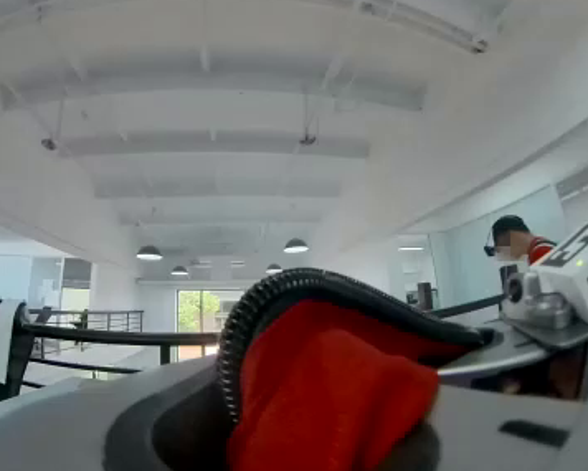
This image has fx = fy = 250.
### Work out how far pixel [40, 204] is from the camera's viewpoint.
289.4 centimeters

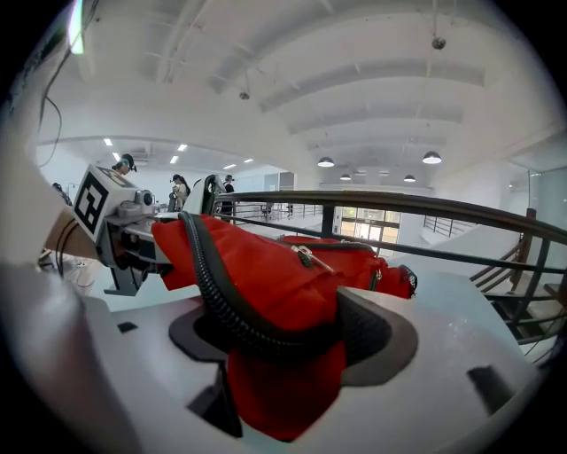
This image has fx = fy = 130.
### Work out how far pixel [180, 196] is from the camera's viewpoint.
256.8 centimeters

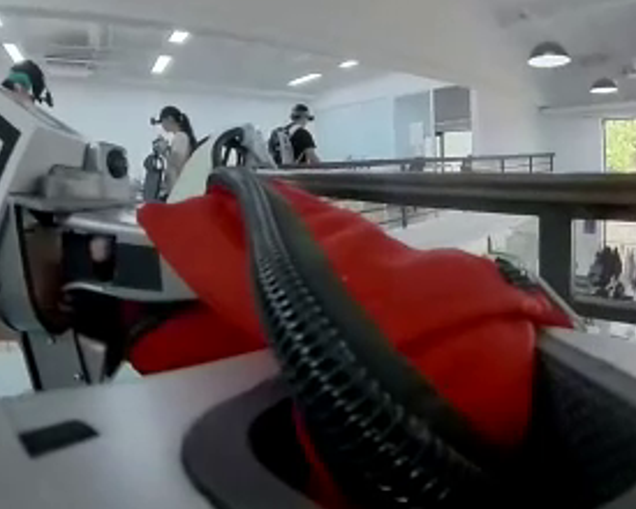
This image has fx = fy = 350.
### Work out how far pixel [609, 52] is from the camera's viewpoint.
410.0 centimeters

